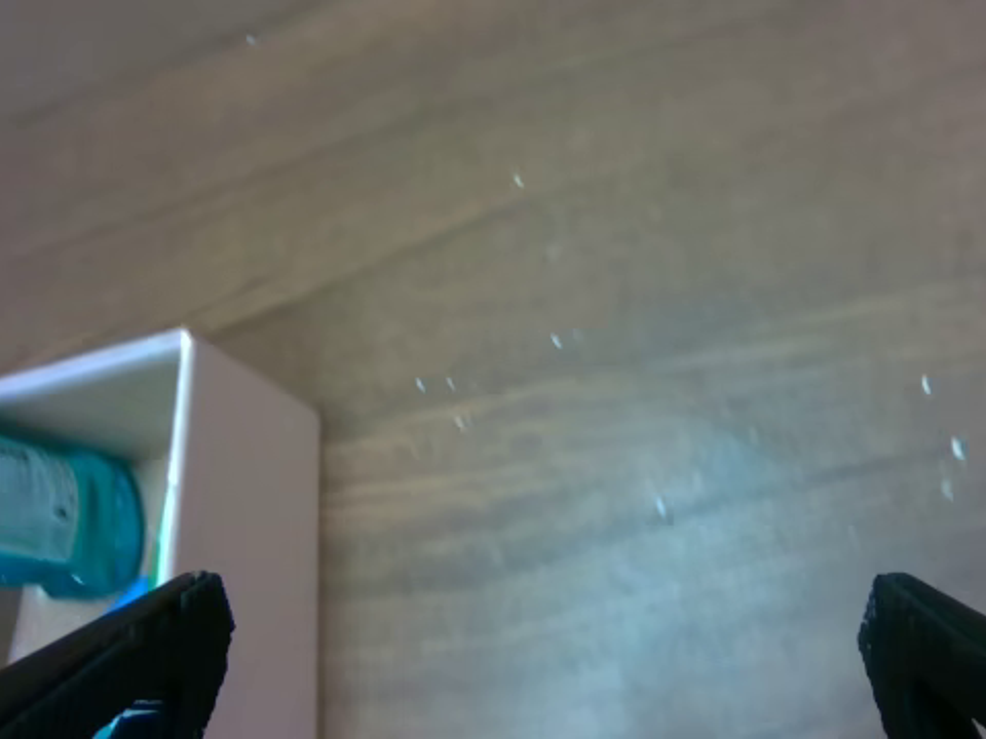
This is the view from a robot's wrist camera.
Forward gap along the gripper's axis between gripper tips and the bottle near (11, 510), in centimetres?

16.9

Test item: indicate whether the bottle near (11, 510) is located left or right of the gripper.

left

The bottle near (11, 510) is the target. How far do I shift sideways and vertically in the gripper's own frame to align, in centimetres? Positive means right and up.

-23.7, -11.0

